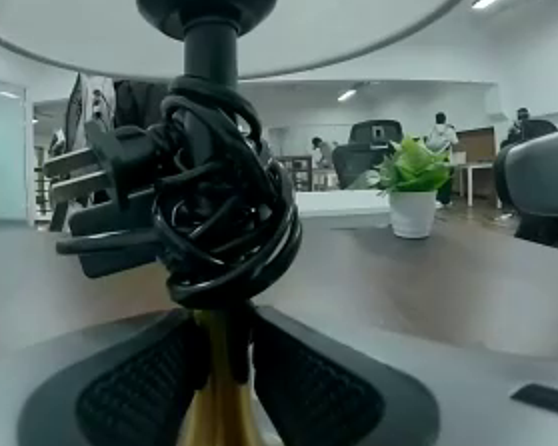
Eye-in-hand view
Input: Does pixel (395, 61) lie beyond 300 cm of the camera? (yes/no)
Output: Yes
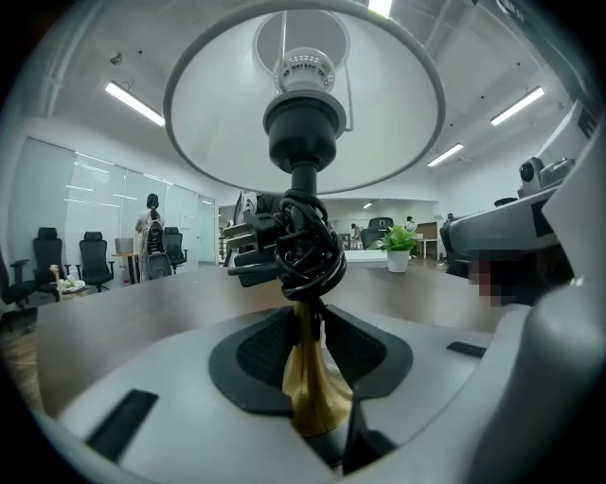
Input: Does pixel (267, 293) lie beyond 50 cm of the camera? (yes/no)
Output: No
